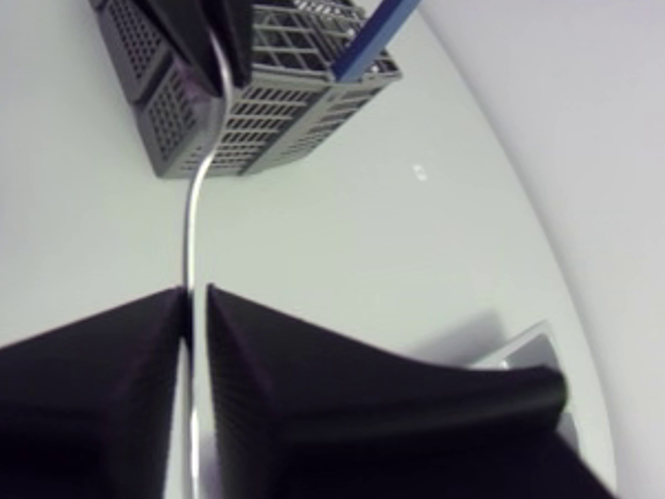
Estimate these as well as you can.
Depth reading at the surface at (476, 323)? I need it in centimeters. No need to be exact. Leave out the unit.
49
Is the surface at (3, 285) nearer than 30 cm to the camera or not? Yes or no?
Yes
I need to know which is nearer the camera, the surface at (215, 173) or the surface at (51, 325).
surface at (51, 325)
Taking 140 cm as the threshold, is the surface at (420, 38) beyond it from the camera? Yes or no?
No
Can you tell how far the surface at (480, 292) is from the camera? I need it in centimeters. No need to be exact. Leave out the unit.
52
